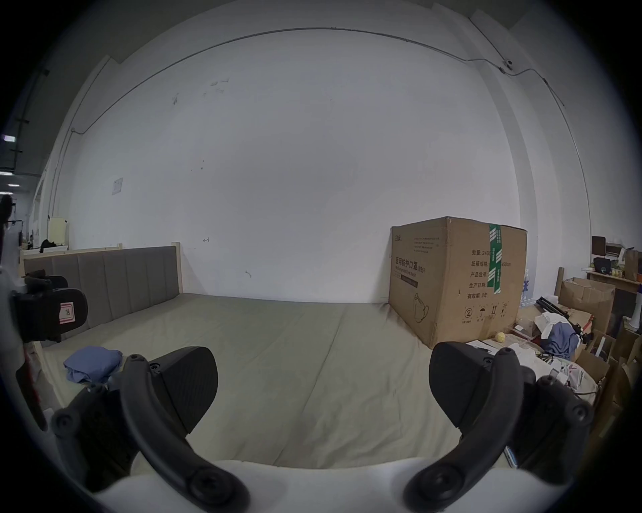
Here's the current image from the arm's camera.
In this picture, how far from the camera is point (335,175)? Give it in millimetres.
I'd estimate 1147 mm.
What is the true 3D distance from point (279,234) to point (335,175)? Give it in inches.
Somewhere around 20.7 in.
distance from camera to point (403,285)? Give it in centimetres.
It's about 94.8 cm away.
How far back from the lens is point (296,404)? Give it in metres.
Maybe 0.362 m.
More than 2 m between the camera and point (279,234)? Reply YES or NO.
NO
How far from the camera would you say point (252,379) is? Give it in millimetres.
435 mm or so.
